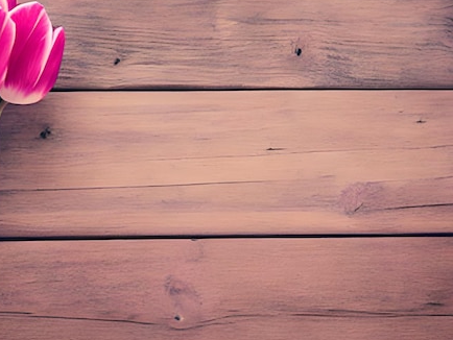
the pink tulip at x=32, y=55 z-depth (cm)	56.1
pixel x=103, y=311 distance from lens (cm)	62.4
pixel x=286, y=20 camera depth (cm)	63.5
pixel x=370, y=77 depth (cm)	63.7
camera depth of pixel x=173, y=151 (cm)	62.9
Euclidean distance pixel x=286, y=20 to the pink tulip at x=32, y=55 (cm)	18.4
distance between pixel x=103, y=311 and pixel x=370, y=77 (cm)	24.3
